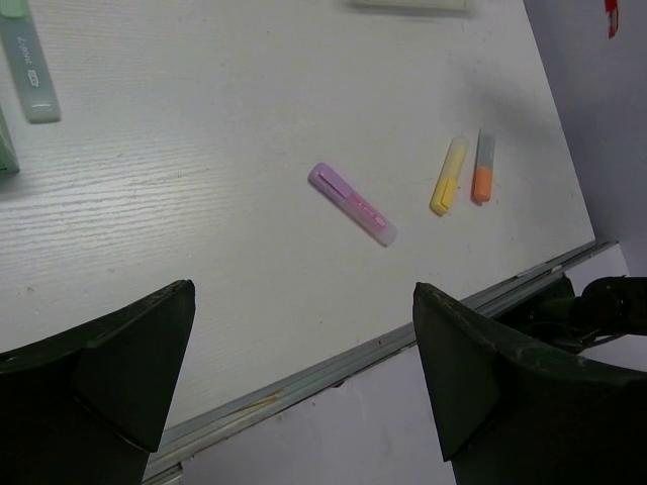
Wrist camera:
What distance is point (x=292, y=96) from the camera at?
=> 41.4 cm
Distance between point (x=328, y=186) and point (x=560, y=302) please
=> 34.6 cm
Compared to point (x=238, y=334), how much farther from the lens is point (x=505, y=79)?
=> 26.1 cm
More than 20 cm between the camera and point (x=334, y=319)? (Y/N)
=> Y
